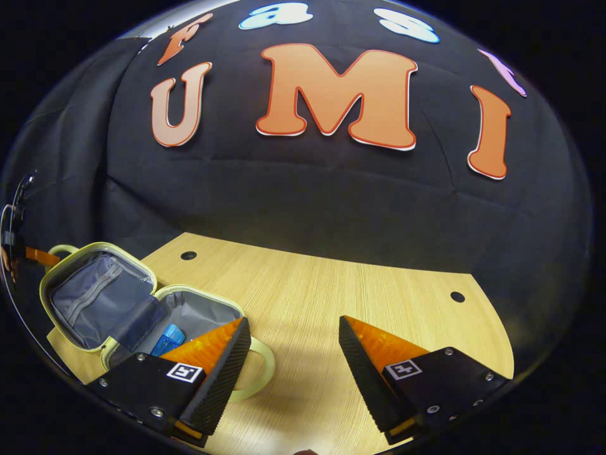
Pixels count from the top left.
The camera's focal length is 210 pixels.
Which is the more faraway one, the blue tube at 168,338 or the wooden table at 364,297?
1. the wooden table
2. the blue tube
1
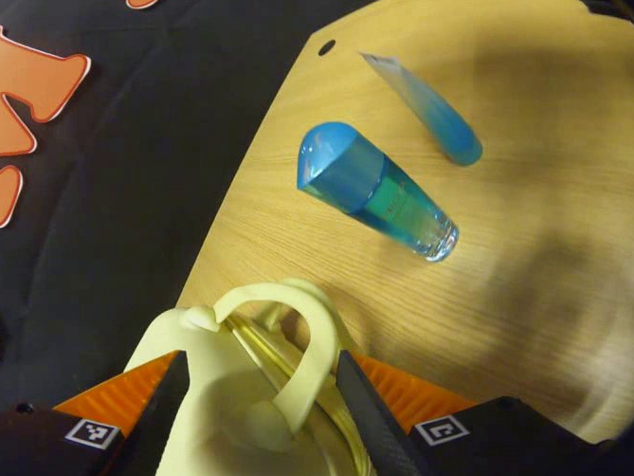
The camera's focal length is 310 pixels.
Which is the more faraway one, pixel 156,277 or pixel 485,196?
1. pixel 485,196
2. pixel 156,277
2
